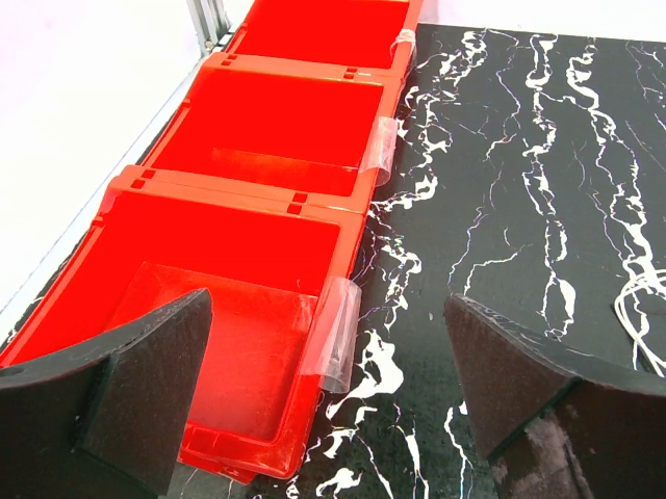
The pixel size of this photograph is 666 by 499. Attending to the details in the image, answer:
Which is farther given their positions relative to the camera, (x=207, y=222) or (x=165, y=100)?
(x=165, y=100)

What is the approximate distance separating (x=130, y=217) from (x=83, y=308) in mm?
60

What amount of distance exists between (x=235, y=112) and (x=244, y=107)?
0.010 meters

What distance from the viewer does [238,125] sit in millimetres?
320

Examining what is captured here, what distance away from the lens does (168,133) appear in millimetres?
298

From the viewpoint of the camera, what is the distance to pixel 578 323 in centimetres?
24.5

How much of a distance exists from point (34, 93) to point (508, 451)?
39.6cm

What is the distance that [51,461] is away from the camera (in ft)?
0.219

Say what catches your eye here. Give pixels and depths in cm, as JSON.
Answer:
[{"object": "bins", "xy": [260, 239], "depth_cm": 22.6}]

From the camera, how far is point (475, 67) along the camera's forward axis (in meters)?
0.410

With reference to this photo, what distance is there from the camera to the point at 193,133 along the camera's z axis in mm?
318

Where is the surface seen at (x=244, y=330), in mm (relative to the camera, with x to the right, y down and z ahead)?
(-56, 48, 252)

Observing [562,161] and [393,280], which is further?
[562,161]

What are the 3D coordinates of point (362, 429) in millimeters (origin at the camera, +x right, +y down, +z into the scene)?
(15, 95, 216)

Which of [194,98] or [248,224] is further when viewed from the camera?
[194,98]

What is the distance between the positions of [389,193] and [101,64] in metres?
0.297

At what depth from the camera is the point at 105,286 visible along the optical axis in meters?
0.252

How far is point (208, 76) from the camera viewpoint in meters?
0.292
